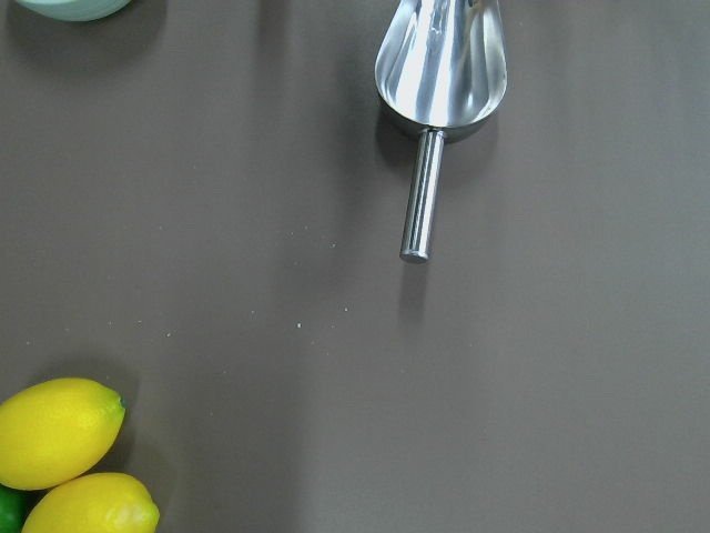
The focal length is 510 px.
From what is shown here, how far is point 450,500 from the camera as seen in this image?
0.36 meters

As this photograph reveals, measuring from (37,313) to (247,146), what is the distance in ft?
0.67

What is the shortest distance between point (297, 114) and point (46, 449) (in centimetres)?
29.2

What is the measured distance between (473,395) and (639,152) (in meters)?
0.23

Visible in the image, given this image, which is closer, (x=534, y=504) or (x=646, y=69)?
(x=534, y=504)

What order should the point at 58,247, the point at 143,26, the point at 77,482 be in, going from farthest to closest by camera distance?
the point at 143,26 → the point at 58,247 → the point at 77,482

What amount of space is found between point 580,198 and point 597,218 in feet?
0.07

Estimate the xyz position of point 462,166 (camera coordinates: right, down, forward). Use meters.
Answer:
(0.083, -0.078, 0.402)

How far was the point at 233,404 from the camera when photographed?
0.38 meters

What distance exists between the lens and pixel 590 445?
36.9 cm

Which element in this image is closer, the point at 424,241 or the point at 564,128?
the point at 424,241

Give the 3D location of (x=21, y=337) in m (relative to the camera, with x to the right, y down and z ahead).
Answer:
(-0.252, 0.054, 0.386)

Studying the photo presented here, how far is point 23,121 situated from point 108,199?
9.9cm

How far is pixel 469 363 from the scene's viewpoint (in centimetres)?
37.9

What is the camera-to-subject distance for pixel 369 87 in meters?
0.41

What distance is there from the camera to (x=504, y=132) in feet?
1.33

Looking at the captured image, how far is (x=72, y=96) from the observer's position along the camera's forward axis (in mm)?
416

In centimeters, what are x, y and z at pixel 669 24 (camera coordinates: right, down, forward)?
(25.7, -19.7, 41.9)

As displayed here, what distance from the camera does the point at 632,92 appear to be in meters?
0.41

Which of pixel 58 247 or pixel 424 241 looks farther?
pixel 58 247

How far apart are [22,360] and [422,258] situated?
30.6 centimetres

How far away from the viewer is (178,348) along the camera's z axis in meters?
0.38

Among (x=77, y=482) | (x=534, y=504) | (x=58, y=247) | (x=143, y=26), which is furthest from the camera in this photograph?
(x=143, y=26)
